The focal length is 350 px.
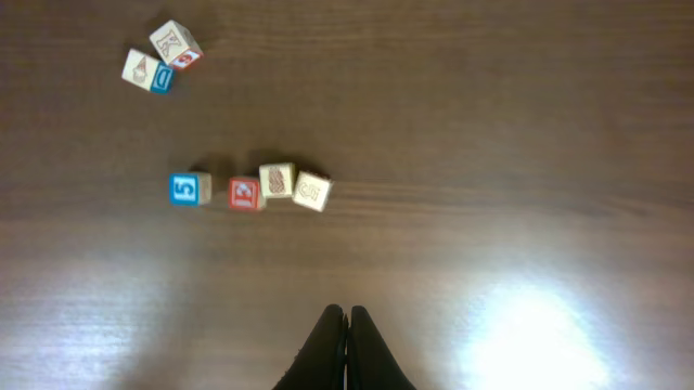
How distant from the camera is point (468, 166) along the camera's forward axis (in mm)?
359

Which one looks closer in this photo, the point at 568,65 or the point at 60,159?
the point at 568,65

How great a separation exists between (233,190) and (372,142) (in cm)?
14.8

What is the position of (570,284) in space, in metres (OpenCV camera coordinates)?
(0.241, 0.096, 0.370)

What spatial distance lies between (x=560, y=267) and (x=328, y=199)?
255mm

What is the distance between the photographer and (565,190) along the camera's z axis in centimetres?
35.6

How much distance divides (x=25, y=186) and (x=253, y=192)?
0.909 ft

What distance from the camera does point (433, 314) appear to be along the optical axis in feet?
1.266

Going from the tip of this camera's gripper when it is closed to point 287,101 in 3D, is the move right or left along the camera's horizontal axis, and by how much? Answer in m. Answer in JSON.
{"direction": "left", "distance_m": 0.057}

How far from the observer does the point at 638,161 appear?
347 mm

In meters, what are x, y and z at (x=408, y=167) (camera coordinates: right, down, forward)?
(0.066, -0.027, 0.363)

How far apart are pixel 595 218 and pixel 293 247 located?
31.7 centimetres

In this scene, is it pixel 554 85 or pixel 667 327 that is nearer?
pixel 554 85

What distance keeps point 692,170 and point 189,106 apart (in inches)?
20.16

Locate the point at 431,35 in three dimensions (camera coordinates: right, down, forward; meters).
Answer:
(0.085, -0.155, 0.342)

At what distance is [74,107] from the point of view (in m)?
0.377

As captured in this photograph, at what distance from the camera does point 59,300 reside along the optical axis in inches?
16.37

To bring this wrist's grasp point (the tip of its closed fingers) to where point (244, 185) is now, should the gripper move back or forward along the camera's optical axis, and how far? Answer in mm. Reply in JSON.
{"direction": "forward", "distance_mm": 252}

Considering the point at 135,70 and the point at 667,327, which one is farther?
the point at 667,327

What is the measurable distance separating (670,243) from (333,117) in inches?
14.50

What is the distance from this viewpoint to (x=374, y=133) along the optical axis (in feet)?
1.182

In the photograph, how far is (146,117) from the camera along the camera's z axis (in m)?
0.374

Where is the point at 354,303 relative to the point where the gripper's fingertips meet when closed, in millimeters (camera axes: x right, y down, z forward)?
(12, 88, 296)

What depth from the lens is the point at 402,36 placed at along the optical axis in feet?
1.128

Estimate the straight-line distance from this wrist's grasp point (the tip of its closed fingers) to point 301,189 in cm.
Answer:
25.8
